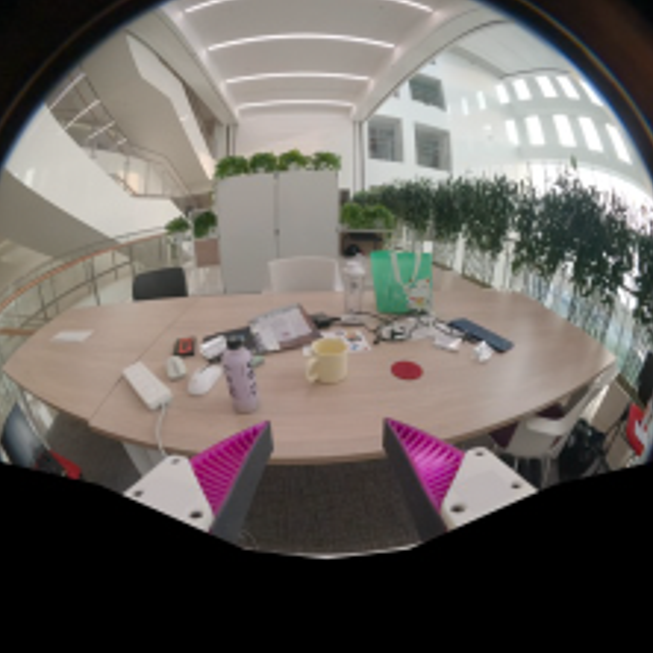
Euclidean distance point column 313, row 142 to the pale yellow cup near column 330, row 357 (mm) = 7383
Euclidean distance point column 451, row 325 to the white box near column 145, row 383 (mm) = 1066
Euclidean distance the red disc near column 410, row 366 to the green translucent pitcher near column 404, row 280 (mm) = 437
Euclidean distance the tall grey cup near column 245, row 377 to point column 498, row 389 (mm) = 636
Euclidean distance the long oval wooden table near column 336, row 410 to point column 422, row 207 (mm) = 4306
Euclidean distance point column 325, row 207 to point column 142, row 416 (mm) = 3104
